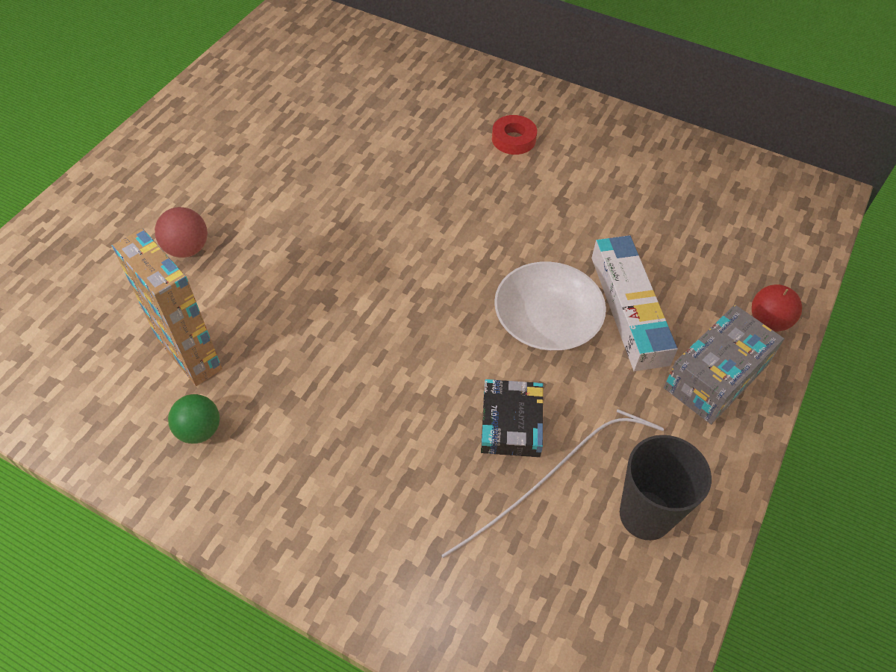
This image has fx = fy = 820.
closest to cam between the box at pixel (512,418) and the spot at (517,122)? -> The box at pixel (512,418).
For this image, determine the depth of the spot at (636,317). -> Roughly 101.6 cm.
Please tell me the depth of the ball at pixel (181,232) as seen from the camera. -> Roughly 106.0 cm.
